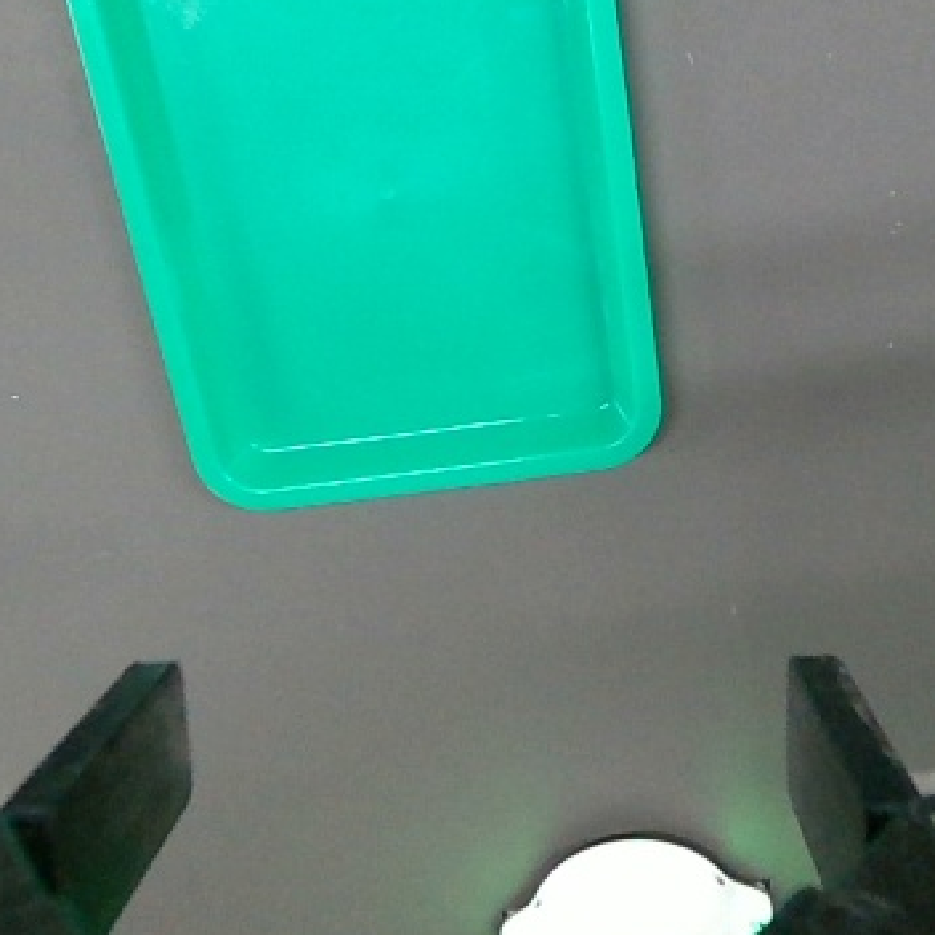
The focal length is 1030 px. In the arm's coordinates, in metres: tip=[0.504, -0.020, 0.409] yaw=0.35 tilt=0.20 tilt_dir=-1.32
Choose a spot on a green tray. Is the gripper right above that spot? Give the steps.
Green tray: at (391, 168)
Spot straight below the gripper: (550, 234)
Offset right in the picture ≈ -0.085 m
Offset up in the picture ≈ 0.038 m
Picture right, in the arm's axes = (cos(yaw), sin(yaw)) = (cos(0.35), sin(0.35)) = (0.939, 0.343)
Picture up, in the arm's axes = (-sin(yaw), cos(yaw)) = (-0.343, 0.939)
Move = offset right · picture right + offset up · picture up = -0.085 · (0.939, 0.343) + 0.038 · (-0.343, 0.939) = (-0.093, 0.007) m
Target = tip + move = (0.504, -0.020) + (-0.093, 0.007) = (0.411, -0.013) m
Distance to move = √((-0.093)² + 0.007²) = 0.093 m
Lined up (within 0.02 m)? 0.093 ≥ 0.02, so no
